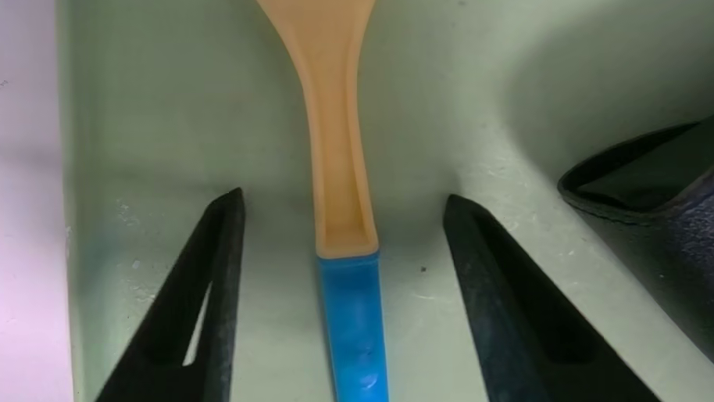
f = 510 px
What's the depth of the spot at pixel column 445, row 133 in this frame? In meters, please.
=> approximately 0.116 m
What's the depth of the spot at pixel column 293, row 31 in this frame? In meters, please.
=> approximately 0.096 m
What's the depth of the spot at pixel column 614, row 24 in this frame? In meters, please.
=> approximately 0.111 m
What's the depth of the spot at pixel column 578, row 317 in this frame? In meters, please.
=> approximately 0.093 m
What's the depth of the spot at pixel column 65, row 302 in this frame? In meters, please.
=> approximately 0.128 m
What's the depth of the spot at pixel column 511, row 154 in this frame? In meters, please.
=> approximately 0.119 m
